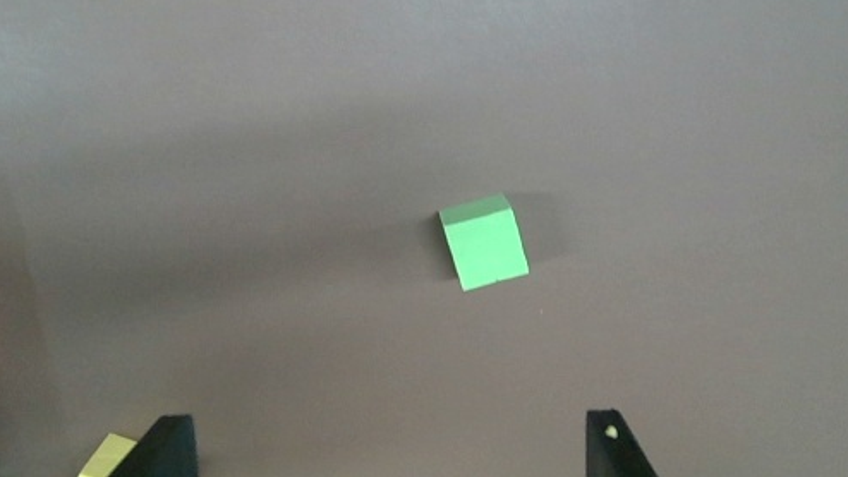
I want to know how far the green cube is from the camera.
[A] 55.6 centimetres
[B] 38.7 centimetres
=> [A] 55.6 centimetres
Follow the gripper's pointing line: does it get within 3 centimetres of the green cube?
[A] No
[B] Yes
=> [A] No
